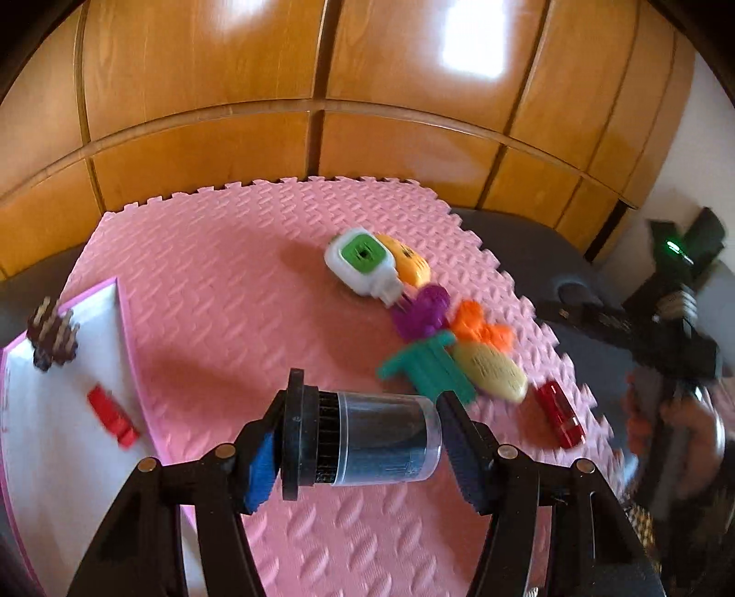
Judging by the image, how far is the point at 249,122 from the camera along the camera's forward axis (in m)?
0.315

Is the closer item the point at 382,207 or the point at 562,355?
the point at 562,355

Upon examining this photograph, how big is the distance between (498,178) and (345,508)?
65.8 cm

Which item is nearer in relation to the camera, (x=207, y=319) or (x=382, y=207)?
(x=207, y=319)

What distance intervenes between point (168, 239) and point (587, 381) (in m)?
0.548

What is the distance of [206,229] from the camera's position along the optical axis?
0.297m

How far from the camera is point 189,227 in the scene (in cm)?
29.5

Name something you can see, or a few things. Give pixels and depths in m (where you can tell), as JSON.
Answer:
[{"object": "clear sleeve", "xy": [363, 440]}, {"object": "pine cone", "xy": [51, 338]}, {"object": "small red block", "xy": [112, 416]}, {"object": "pink foam puzzle mat", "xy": [220, 284], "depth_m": 0.249}]

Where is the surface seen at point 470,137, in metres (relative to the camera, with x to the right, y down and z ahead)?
(0.204, -0.356, 0.437)

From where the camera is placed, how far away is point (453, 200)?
21.96 inches

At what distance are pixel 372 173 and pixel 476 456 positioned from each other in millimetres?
491

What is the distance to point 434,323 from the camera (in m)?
0.238

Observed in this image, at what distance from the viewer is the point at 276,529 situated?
133 millimetres

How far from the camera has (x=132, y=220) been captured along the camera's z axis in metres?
0.289

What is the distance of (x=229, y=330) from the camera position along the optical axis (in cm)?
21.9

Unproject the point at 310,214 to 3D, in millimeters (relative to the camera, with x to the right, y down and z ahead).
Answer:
(-72, -138, 348)

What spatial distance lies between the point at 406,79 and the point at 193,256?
407 millimetres

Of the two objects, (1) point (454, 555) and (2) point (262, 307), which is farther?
(2) point (262, 307)
